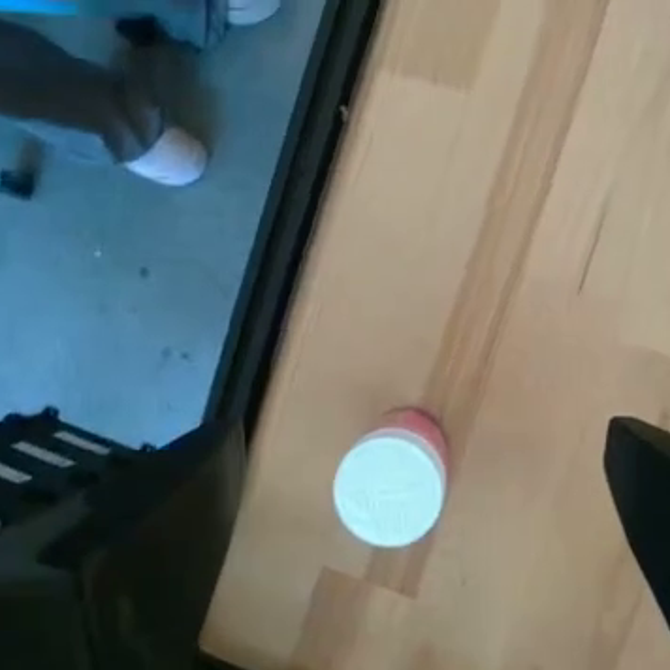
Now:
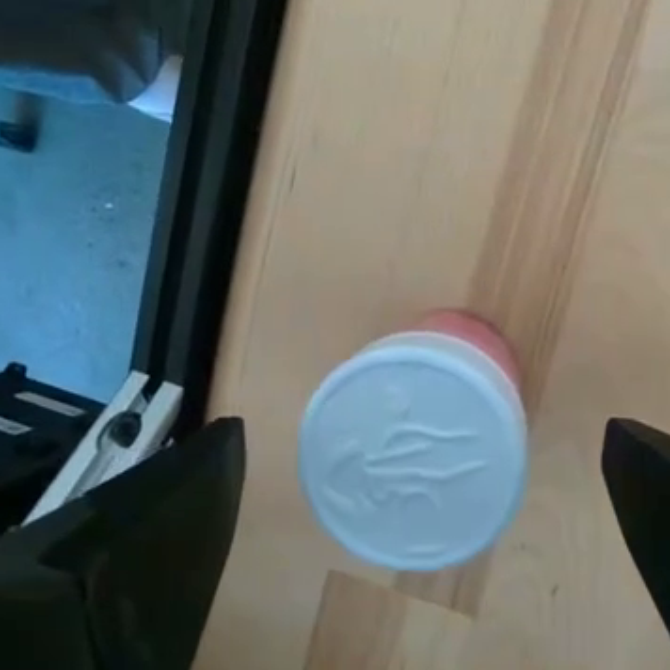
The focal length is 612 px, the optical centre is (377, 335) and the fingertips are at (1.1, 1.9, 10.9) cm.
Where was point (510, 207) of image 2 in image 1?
[452, 338]
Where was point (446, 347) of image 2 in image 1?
[410, 439]
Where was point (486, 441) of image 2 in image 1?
[426, 487]
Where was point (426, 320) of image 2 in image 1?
[396, 413]
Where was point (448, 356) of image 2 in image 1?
[413, 445]
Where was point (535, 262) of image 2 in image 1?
[463, 380]
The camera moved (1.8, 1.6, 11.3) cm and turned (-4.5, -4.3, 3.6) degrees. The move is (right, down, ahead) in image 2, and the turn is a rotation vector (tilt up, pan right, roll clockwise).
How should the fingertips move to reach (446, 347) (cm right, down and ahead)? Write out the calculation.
In image 1: (410, 439)
Lens distortion: small
With the camera's turn undone = (410, 439) rotated by (4.5, 4.3, -3.6) degrees = (461, 387)
Parallax in y = 387 - 347 = 40 px
Pixels from centre = 387 - 335 = 52 px
Depth = (focal length · move down - pixels from centre · move ahead) / parallax = (612 · 1.6 - 52 · 11.3) / 40 = (979.2 - 587.6) / 40 = 391.6 / 40 = 9.8 cm
Right of the camera = (x - centre x) · depth / focal length = (446 - 377) · 9.8 / 612 = 1.1 cm
Down from the camera = (y - centre y) · depth / focal length = (347 - 335) · 9.8 / 612 = 0.2 cm
From the fingertips = (right, down, depth) - fingertips = (1.1, 0.2, 9.8) - (1.1, 1.9, 10.9) = (0.0, -1.7, -1.1) cm
If I closed now, would that point be between the fingertips? no
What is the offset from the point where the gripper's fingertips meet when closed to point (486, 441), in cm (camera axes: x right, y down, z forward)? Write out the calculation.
In image 1: (426, 487)
Lens distortion: small, but there's too little parallax to triangulate reliably
Estimated depth ≈ 9.7 cm
Right of the camera = (x - centre x) · depth / focal length = (486 - 377) · 9.7 / 612 = 1.7 cm
Down from the camera = (y - centre y) · depth / focal length = (441 - 335) · 9.7 / 612 = 1.7 cm
From the fingertips = (right, down, depth) - fingertips = (1.7, 1.7, 9.7) - (1.1, 1.9, 10.9) = (0.6, -0.2, -1.2) cm
If I closed now, would that point be between the fingertips? yes
